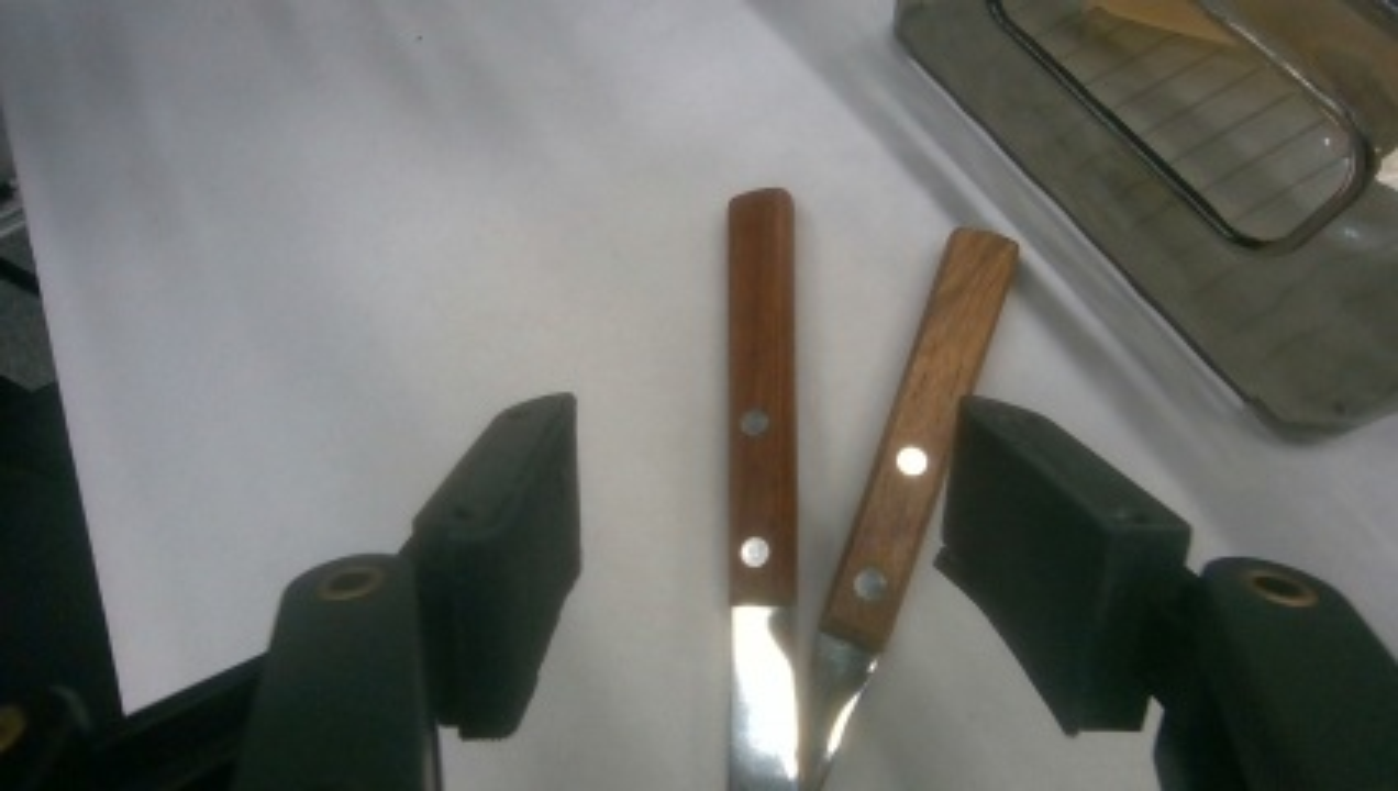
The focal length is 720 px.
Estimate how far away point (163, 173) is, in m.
0.209
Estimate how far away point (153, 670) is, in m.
0.156
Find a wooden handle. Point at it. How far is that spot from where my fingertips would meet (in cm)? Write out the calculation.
Where the fingertips would meet: at (754, 437), depth: about 11.2 cm
Wooden handle: at (759, 209), depth: about 17.3 cm
Forward = object depth - fingertip depth = 17.3 - 11.2 = 6.1 cm
Right of the fingertips: about 0.6 cm
Down from the fingertips: about -5.1 cm
Total distance = sqrt(forward^2 + right^2 + down^2) = sqrt(6.1^2 + 0.6^2 + (-5.1)^2) = 8.0 cm
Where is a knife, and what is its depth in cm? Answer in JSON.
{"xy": [977, 258], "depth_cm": 16.3}
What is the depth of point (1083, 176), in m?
0.162
